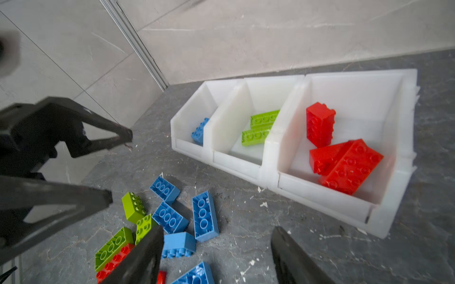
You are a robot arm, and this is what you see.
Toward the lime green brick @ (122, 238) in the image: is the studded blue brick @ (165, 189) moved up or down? down
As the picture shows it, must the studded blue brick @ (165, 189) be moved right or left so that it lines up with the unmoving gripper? right
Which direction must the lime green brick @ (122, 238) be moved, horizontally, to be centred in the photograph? right
